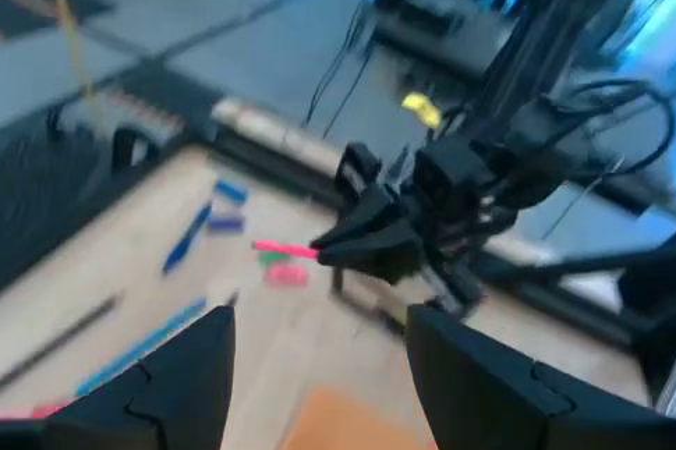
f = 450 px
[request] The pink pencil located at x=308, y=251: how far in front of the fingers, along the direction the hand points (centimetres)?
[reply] 24.3 cm
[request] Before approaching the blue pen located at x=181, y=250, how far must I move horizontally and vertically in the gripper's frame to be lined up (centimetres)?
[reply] Left by 12.9 cm, then down by 12.5 cm
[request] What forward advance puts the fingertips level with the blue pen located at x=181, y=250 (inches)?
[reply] 15.7 in
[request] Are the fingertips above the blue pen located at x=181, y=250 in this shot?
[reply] No
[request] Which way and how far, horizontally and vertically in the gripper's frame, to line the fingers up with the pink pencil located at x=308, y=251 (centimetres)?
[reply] Right by 1.0 cm, then down by 7.0 cm
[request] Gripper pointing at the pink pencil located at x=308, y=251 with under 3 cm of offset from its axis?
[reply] No
